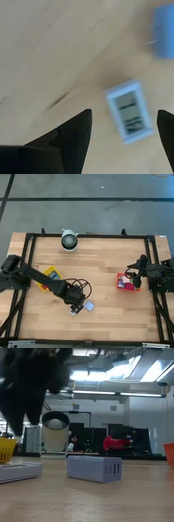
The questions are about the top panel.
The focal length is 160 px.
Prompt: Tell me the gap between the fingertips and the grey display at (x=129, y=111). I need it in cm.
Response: 5.1 centimetres

